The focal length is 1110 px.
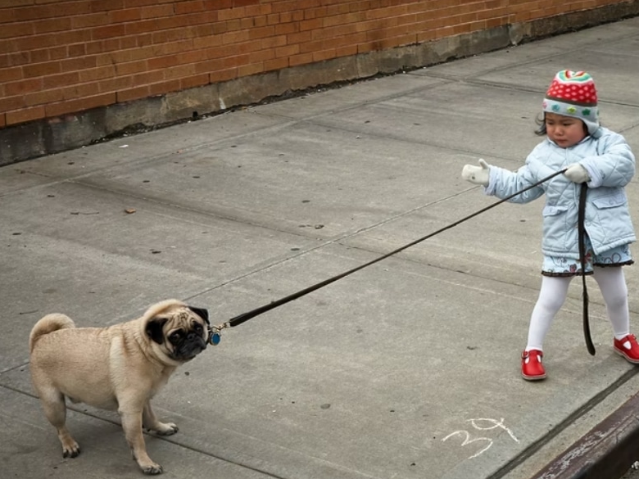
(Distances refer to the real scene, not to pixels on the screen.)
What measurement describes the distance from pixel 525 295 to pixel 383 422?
1.60m

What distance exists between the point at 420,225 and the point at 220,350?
6.59ft

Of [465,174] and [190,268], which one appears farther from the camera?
[190,268]

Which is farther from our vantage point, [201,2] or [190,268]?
[201,2]

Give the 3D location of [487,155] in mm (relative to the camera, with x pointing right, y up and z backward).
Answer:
(1253, 628, -8269)

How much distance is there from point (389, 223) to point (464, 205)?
24.7 inches

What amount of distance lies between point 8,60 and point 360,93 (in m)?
3.63

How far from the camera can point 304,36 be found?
33.3 feet

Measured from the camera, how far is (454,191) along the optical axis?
736cm

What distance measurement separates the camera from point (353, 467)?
402 cm

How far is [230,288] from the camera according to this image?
18.6ft

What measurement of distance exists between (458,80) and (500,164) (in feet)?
10.2

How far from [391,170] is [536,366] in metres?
3.29

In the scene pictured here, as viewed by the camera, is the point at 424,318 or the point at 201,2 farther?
the point at 201,2

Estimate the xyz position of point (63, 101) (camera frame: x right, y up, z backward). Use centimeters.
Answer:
(-188, 101, -818)

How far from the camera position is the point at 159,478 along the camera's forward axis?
3933 mm

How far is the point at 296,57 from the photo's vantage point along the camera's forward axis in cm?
1011

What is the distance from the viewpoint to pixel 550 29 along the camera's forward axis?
13573 millimetres

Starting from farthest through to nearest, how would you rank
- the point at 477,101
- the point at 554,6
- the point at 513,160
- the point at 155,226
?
the point at 554,6 → the point at 477,101 → the point at 513,160 → the point at 155,226

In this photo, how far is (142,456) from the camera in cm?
393

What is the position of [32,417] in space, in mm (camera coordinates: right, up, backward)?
(-1130, -700, -4380)

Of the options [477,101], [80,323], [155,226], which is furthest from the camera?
[477,101]

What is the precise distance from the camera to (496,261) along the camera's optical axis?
20.0 feet
